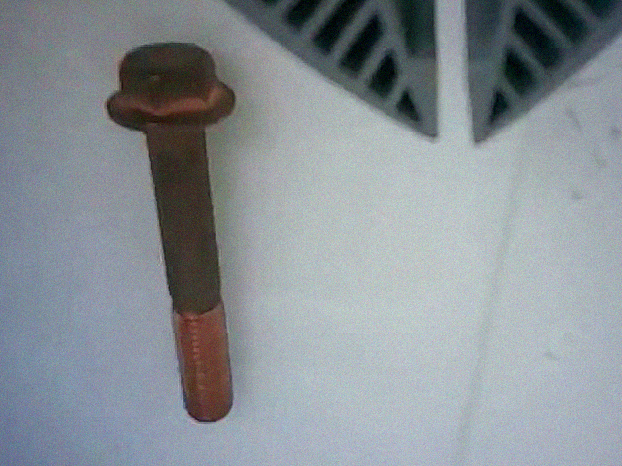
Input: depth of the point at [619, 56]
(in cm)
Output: Estimated at 17cm.
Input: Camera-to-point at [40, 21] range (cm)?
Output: 18cm, roughly.
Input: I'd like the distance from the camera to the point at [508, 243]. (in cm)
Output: That's 20cm.
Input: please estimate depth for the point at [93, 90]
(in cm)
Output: 19cm from the camera.
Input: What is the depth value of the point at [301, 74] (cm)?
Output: I'd estimate 18cm.
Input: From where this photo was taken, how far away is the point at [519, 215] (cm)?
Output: It's about 20cm away.
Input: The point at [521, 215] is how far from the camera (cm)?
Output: It's 20cm away.
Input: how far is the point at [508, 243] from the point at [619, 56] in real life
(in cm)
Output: About 8cm apart.
